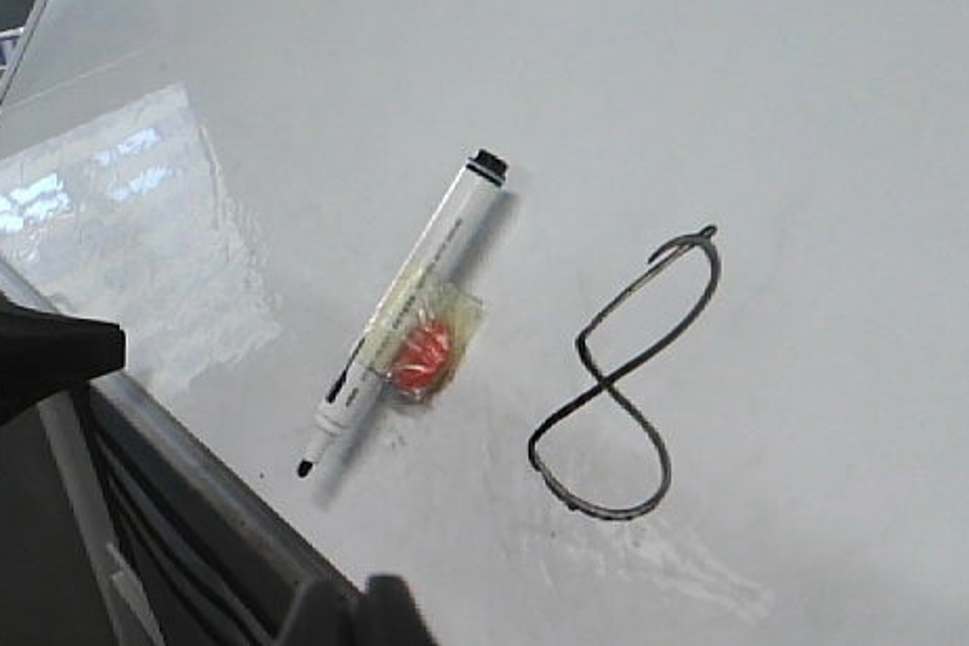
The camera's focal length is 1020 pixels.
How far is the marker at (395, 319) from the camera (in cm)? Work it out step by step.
Real span ≈ 14.9 cm
Opposite edges: (300, 476), (496, 156)
Span in pixels = √((496 − 300)² + (476 − 156)²) = 375 px
Depth = focal length × real span ÷ span in pixels = 1020 × 14.9 ÷ 375 = 40.5 cm
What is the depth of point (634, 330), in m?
0.321
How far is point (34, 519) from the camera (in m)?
1.220
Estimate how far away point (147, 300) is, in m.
0.604
